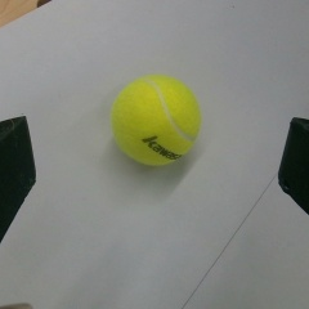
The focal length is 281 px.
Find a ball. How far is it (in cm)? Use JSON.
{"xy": [156, 120], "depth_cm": 17.9}
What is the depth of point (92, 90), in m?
0.258
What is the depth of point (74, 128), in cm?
23.8
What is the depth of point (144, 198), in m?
0.214
